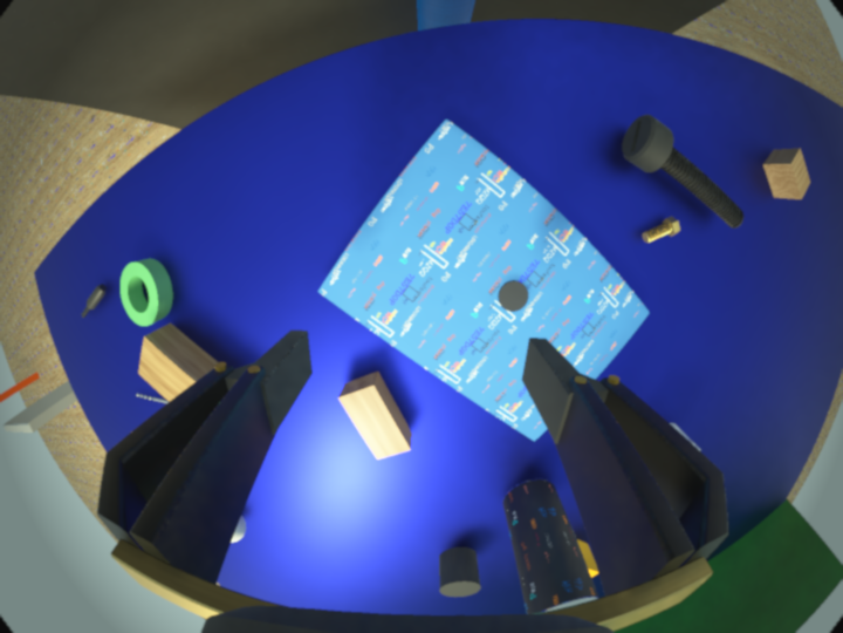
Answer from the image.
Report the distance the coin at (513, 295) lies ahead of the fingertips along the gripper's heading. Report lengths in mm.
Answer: 54
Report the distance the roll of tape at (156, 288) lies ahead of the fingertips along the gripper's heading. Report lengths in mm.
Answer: 52
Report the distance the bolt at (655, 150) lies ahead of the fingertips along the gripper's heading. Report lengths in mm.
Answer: 35
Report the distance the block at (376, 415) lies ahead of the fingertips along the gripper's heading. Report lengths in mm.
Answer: 44
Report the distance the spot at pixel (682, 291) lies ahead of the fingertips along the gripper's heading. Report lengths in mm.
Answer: 65
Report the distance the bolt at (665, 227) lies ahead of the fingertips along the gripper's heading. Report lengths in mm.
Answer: 57
